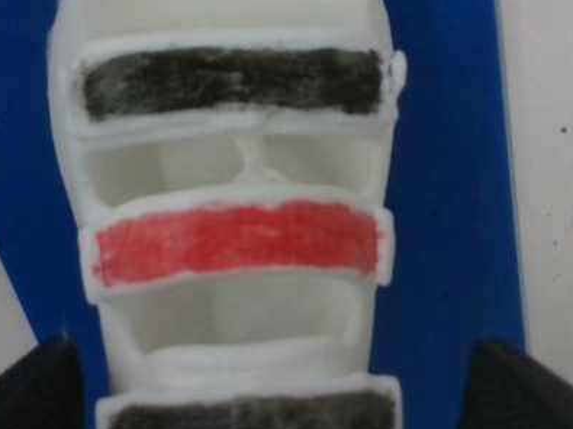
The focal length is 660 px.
**Question:** Camera distance of the shoe at (232,239)? No need to be exact.
**Answer:** 9 cm.

**Question:** camera to the spot at (242,3) distance pls
No need to be exact.
**Answer:** 9 cm.

**Question:** Is the spot at (325,203) or the spot at (71,252) the nearer one?
**Answer:** The spot at (325,203).

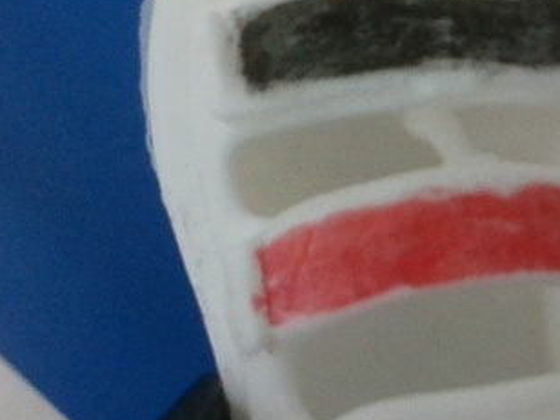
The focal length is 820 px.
**Question:** Camera distance of the spot at (379,333)? No need to be exact.
**Answer:** 8 cm.

**Question:** camera to the shoe at (428,233) distance pls
No need to be exact.
**Answer:** 8 cm.

**Question:** Is the spot at (79,393) or the spot at (457,82) the nearer one?
**Answer:** The spot at (457,82).

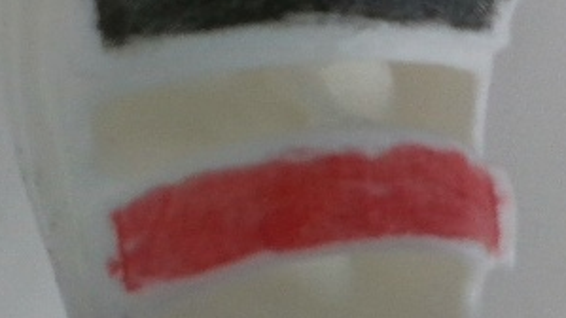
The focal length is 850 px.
**Question:** Camera distance of the spot at (424,214)? No need to be exact.
**Answer:** 18 cm.

**Question:** camera to the spot at (424,254) distance pls
No need to be exact.
**Answer:** 18 cm.

**Question:** Is the spot at (150,44) or the spot at (432,211) the nearer one?
**Answer:** The spot at (150,44).

